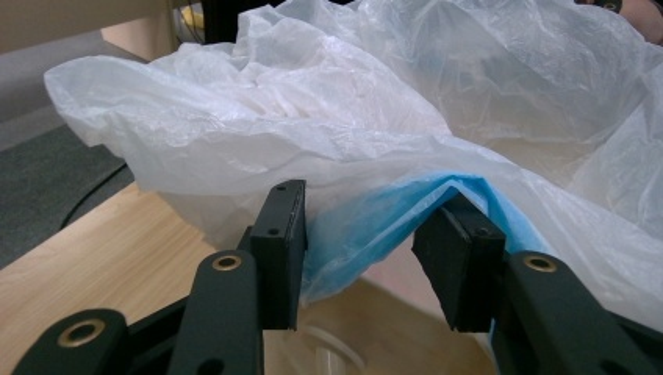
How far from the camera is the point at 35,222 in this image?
1.133 metres

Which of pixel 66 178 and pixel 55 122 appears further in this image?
pixel 55 122

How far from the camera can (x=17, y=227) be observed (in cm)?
111.2

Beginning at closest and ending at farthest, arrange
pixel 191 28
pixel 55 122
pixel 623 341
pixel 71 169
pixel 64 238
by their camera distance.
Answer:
pixel 623 341 < pixel 64 238 < pixel 71 169 < pixel 55 122 < pixel 191 28

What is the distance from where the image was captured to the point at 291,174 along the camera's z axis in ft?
0.344

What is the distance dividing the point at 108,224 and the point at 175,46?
5.786ft

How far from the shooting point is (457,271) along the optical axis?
0.248ft

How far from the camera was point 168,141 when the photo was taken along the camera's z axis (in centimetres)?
10.6

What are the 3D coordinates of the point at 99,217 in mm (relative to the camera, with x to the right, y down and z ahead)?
(-309, 40, 448)

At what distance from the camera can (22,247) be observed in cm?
106.9

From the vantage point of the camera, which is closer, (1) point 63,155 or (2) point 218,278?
(2) point 218,278

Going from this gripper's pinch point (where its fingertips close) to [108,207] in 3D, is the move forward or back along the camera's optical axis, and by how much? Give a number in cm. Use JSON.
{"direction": "forward", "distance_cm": 34.9}

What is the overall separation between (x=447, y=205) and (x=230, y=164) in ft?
0.213

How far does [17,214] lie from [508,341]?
153.9 centimetres

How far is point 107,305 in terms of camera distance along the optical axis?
0.372 m

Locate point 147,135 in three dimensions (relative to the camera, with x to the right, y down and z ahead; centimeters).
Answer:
(-5.8, -1.7, 10.6)

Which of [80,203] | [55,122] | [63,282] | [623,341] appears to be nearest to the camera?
[623,341]

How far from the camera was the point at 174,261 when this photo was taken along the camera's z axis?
423 millimetres

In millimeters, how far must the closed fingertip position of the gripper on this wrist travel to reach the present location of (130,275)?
392

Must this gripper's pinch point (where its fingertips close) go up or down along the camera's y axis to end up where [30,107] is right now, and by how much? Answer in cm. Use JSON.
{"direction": "up", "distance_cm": 37.3}

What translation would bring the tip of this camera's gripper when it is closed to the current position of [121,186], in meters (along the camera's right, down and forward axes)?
(-0.818, -0.011, 1.184)

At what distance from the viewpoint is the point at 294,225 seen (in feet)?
0.259

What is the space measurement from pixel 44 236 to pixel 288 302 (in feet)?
4.578

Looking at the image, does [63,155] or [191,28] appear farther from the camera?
[191,28]

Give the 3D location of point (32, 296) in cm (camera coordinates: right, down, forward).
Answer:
(-32.6, 11.8, 36.7)
